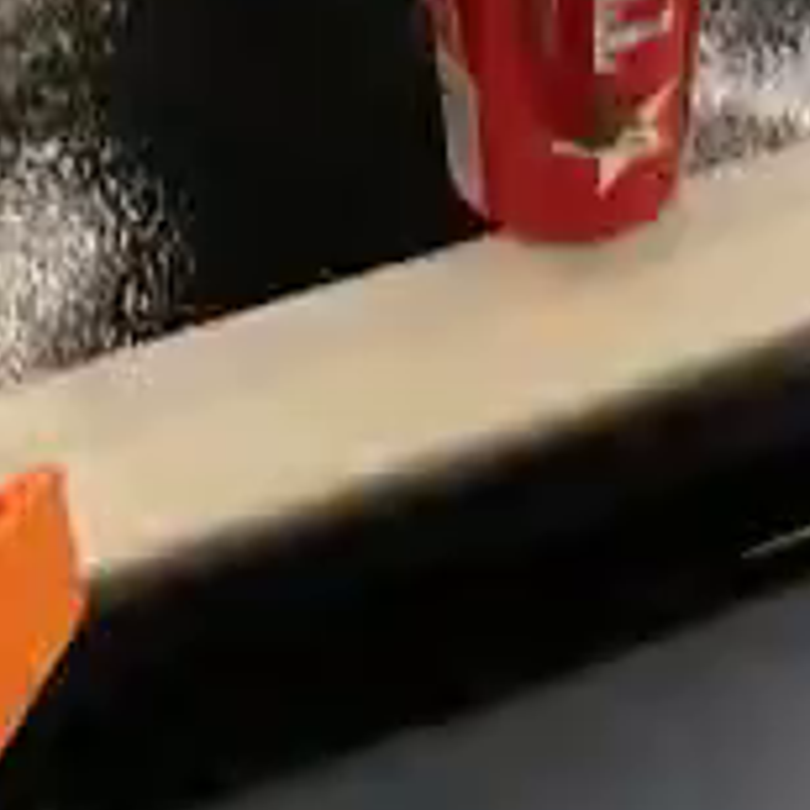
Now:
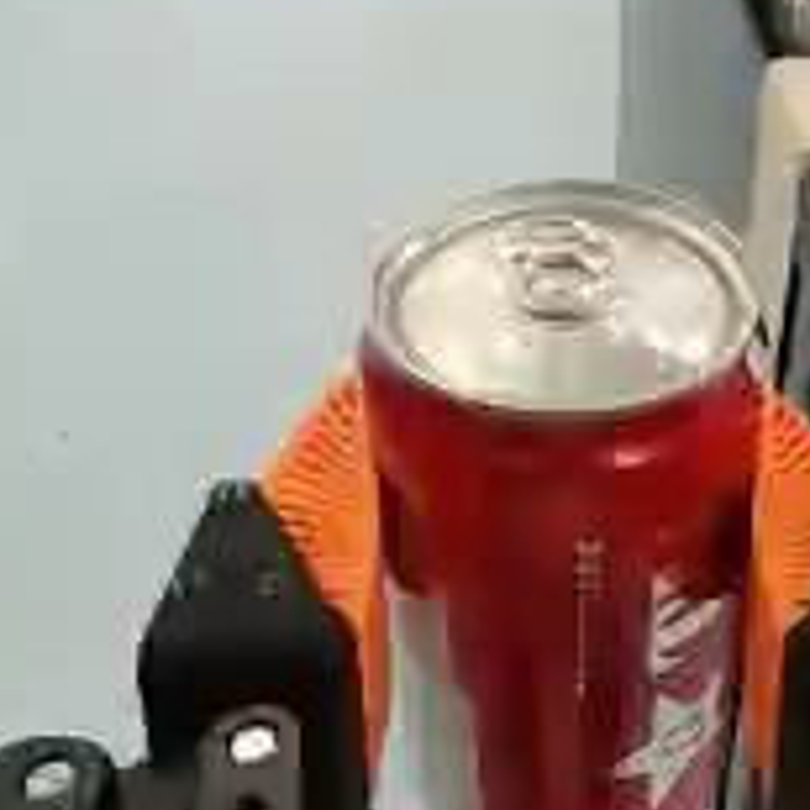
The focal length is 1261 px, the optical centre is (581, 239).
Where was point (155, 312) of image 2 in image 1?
out of view
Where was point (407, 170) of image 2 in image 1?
out of view
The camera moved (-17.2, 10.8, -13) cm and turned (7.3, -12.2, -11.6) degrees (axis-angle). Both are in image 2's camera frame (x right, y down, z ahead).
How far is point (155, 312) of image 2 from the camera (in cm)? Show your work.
In image 1: out of view, so can't triangulate
Depth by eye ≈ 144.1 cm
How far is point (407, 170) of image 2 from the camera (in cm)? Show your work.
In image 1: out of view, so can't triangulate
Depth by eye ≈ 165.4 cm
